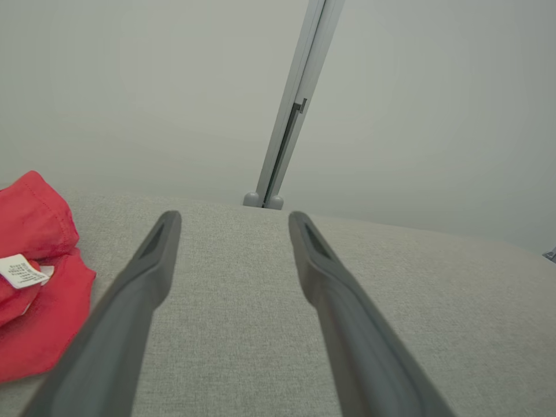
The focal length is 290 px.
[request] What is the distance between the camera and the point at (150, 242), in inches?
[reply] Roughly 3.3 inches from the viewpoint.
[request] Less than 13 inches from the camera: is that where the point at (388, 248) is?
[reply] No.
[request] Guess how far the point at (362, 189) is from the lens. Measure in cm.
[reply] Roughly 82.6 centimetres from the viewpoint.
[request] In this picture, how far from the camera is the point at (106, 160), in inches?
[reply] That's 25.3 inches.
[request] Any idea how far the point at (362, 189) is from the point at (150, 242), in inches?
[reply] Just about 31.2 inches.
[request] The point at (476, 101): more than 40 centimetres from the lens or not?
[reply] Yes.
